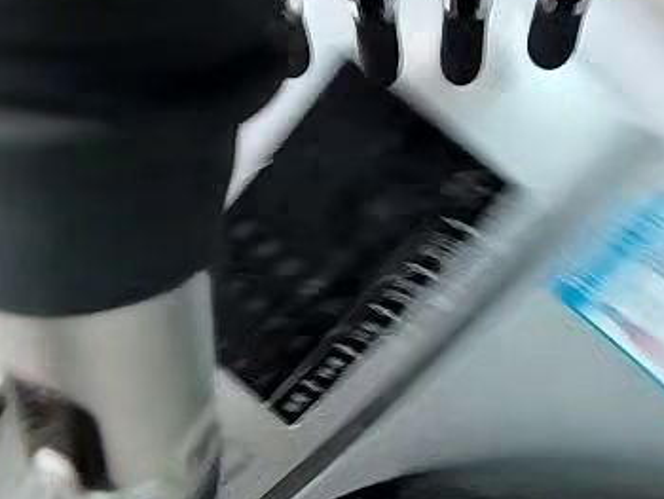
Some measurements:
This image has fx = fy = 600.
**Question:** Estimate how far from the lens the point at x=306, y=190 is. I need it in cm. Answer in JSON.
**Answer:** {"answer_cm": 26.2}

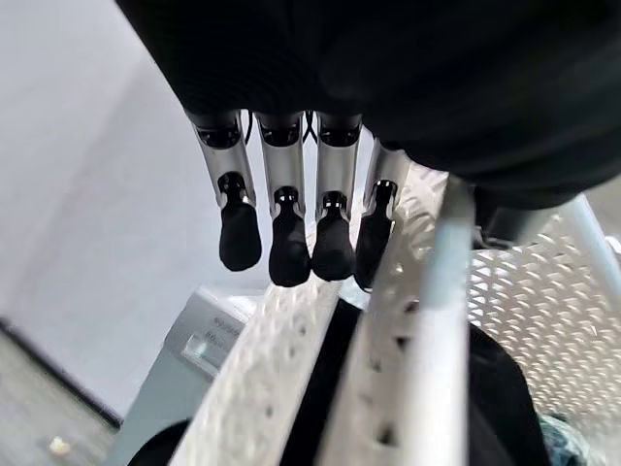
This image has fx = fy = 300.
**Question:** Estimate how far from the lens the point at x=369, y=190 is. I need it in cm. Answer in JSON.
**Answer:** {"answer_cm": 10.5}

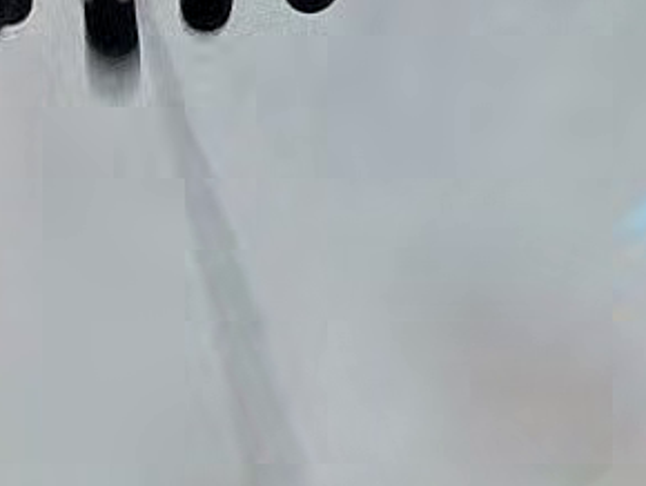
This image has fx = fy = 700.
**Question:** Estimate how far from the lens the point at x=382, y=391 is. I need it in cm. Answer in JSON.
**Answer:** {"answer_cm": 53.6}

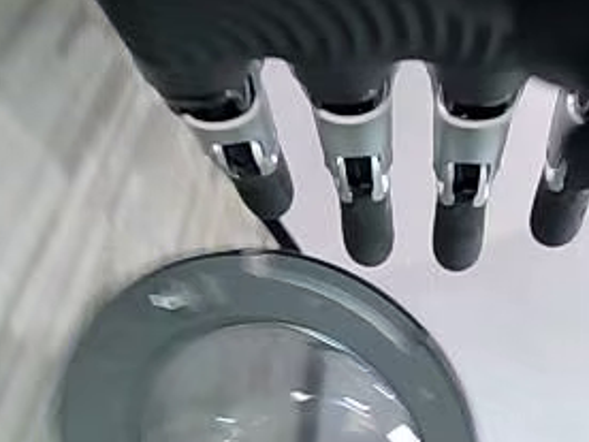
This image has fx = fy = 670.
**Question:** Estimate how far from the lens the point at x=218, y=33 is. I need it in cm. Answer in JSON.
**Answer:** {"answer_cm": 7.4}

